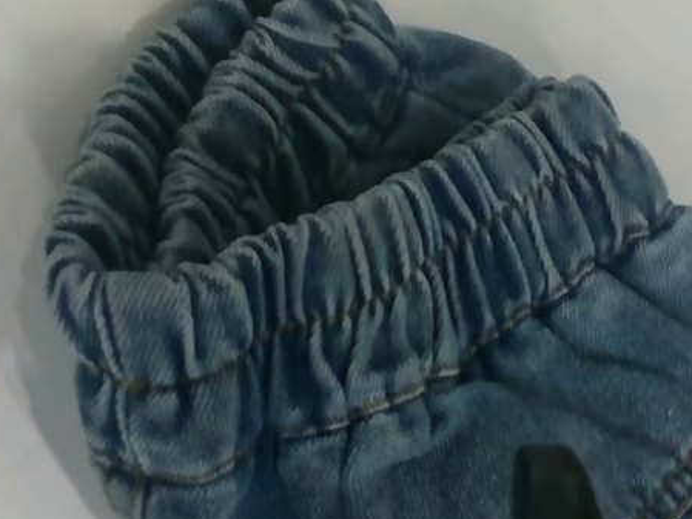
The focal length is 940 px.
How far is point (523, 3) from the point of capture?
268 millimetres

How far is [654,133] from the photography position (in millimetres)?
328

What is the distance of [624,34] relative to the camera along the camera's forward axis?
304 millimetres

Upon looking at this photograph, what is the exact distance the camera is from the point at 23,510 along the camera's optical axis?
20.4cm

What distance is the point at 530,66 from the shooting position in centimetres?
27.6

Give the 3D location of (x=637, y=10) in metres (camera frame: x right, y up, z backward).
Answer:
(0.093, 0.080, -0.304)

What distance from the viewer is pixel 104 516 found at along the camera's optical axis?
0.216 m

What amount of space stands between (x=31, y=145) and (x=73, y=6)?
0.090 feet

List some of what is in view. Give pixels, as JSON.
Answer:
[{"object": "waistband", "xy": [344, 294]}]

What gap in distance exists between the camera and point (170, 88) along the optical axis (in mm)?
193

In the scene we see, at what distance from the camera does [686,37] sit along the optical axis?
0.328 meters

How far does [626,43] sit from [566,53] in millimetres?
32

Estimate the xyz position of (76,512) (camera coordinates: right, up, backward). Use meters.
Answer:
(-0.060, -0.057, -0.212)
